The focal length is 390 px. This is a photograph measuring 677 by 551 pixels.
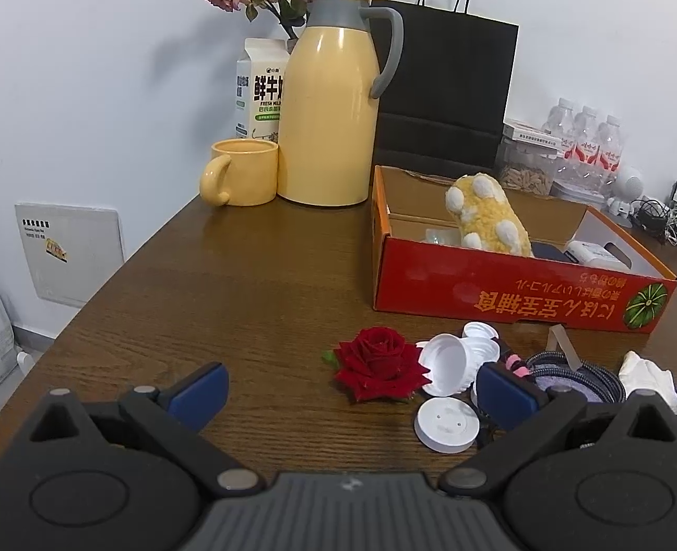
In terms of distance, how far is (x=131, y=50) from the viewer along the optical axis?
2.190 ft

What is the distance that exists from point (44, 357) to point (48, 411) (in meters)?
0.226

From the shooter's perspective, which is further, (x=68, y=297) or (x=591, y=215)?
(x=68, y=297)

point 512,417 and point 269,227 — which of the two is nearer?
point 512,417

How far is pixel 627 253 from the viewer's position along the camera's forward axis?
0.393 metres

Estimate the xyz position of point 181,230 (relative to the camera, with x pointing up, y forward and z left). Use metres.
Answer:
(0.053, 0.440, 0.188)

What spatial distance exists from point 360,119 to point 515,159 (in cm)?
30.7

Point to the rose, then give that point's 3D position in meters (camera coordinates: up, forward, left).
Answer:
[379, 362], at (-0.053, 0.235, -0.025)

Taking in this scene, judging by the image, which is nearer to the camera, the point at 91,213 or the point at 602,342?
the point at 602,342

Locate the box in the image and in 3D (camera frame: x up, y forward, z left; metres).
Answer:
(512, 286), at (-0.010, 0.309, -0.148)

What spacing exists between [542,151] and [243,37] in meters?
0.604

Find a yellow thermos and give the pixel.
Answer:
(330, 103)

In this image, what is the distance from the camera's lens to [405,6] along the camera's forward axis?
52.7cm

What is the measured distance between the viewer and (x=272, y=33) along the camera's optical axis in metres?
0.648

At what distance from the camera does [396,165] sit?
650 mm

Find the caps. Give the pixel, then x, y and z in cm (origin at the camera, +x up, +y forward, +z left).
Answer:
(447,391), at (-7.7, 24.2, -7.1)

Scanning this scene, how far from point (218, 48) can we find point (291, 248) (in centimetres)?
52.8

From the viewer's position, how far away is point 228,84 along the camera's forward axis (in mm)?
704

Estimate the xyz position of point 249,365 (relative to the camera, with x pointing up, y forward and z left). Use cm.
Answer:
(-6.3, 26.5, 6.3)

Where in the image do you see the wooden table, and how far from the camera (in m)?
[199,296], 0.331 m

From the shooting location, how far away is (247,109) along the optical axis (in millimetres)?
559

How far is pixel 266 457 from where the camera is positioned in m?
0.201
